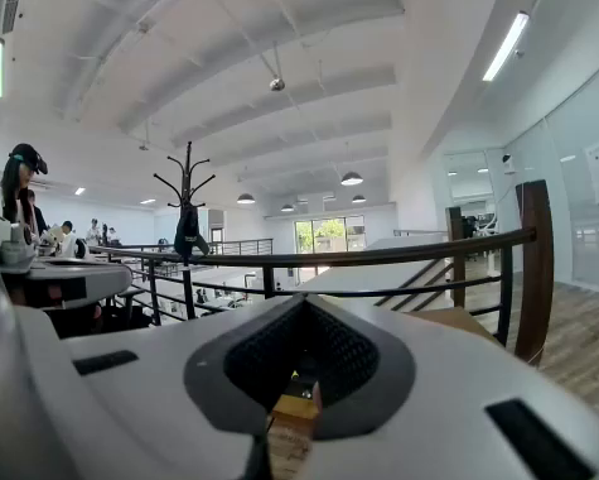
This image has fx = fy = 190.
- Where along the depth axis is the point at (217, 148), counting from the camera (m)? Leave out the unit.
= 5.00
- Pick the nearer of the point at (365, 100) and the point at (279, 274).
= point at (365, 100)
- What is the depth value of the point at (169, 177) (m)? Leave out the unit.
= 4.94
